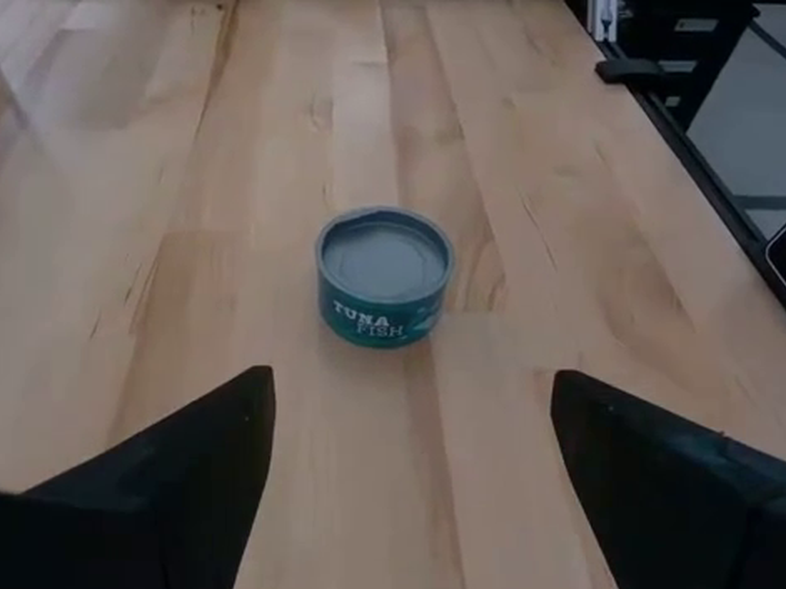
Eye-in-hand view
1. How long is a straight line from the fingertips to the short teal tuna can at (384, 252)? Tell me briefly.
Straight-line range from the fingertips to the short teal tuna can at (384, 252): 15.8 centimetres.
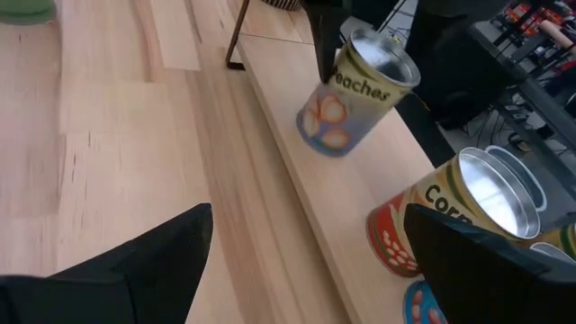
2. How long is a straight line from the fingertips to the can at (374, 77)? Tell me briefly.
Straight-line range from the fingertips to the can at (374, 77): 14.6 centimetres.
